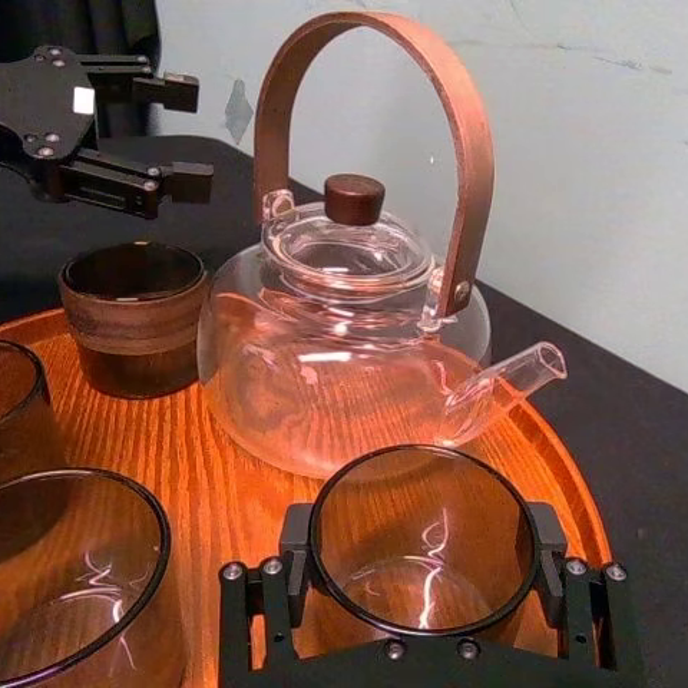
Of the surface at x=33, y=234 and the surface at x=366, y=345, the surface at x=33, y=234 is lower.
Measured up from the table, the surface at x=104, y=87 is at 0.135 m.
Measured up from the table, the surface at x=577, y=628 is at 0.081 m.
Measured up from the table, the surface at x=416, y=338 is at 0.076 m.
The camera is 0.194 m above the table.
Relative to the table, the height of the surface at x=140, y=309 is 0.057 m.
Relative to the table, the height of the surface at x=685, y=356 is 0.018 m.
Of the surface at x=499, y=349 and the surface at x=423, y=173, the surface at x=499, y=349 is lower.
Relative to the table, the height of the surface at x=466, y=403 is 0.054 m.
